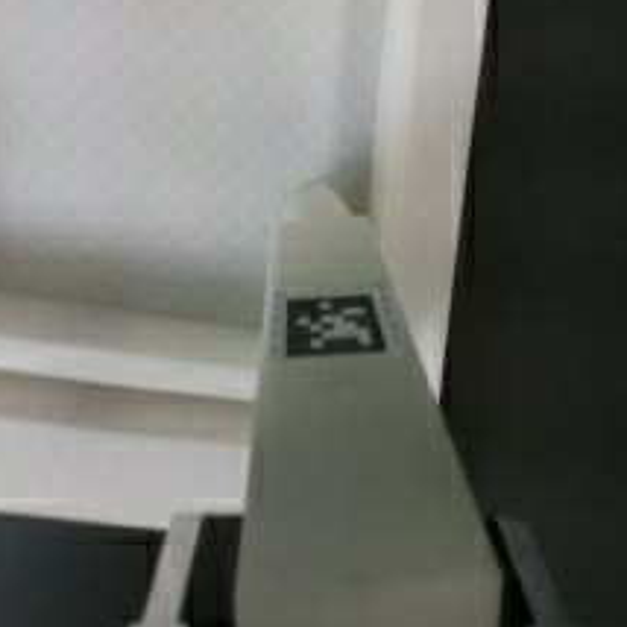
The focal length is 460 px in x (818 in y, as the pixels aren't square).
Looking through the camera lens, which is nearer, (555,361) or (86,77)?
(86,77)

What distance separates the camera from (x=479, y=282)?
0.19m

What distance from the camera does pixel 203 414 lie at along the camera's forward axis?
161 millimetres

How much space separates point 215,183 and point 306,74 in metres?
0.04

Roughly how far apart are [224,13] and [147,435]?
87 mm

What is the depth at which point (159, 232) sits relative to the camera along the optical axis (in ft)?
0.57

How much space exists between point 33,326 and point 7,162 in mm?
37

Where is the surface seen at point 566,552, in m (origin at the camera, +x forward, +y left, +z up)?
(0.215, -0.117, -0.062)

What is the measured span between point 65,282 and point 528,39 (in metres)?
0.18

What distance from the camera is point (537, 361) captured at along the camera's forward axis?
0.644ft

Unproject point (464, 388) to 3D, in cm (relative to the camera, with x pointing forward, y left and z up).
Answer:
(19.6, -6.4, -1.8)

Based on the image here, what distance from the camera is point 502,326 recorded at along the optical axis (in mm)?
193

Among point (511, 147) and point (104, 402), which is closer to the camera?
point (104, 402)

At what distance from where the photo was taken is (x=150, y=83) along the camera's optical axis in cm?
16.5

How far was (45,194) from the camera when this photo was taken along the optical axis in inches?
6.67

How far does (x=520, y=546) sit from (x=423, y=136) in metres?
0.09

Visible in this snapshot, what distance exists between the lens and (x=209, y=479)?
0.17 meters

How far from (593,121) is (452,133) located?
7.2cm

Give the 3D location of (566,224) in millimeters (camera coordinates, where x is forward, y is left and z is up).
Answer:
(187, -102, 20)

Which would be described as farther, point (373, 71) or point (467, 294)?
point (467, 294)

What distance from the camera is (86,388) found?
158 mm
